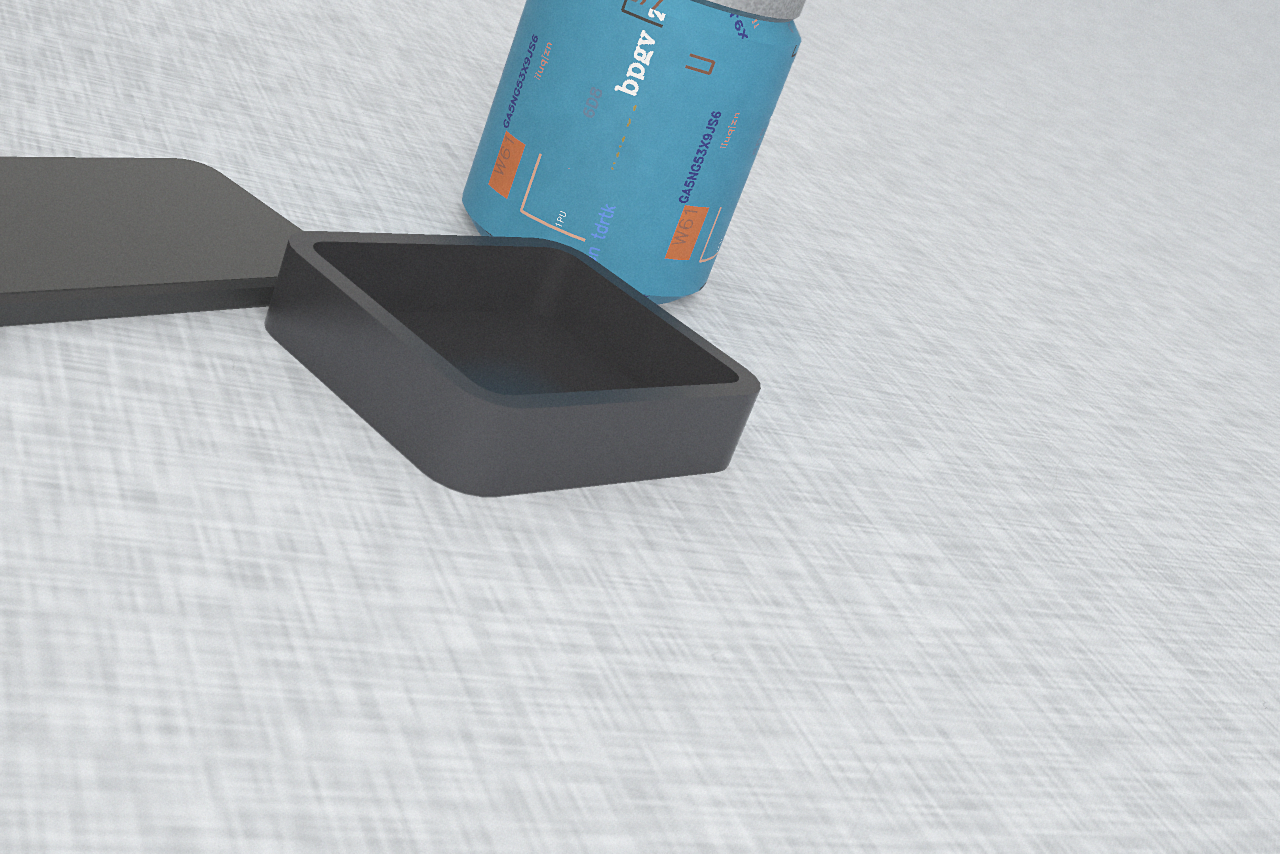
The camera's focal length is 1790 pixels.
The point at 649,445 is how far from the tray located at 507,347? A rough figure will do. roughly 63mm
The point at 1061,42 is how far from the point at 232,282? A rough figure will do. roughly 1213mm
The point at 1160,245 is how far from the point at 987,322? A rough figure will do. roughly 279mm
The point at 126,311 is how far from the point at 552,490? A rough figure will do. roughly 107mm
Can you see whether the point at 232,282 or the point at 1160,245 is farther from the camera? the point at 1160,245
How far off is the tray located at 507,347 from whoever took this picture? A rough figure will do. roughly 474mm
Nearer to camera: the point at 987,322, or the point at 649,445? the point at 649,445
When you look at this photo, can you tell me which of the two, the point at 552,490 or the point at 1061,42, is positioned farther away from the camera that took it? the point at 1061,42
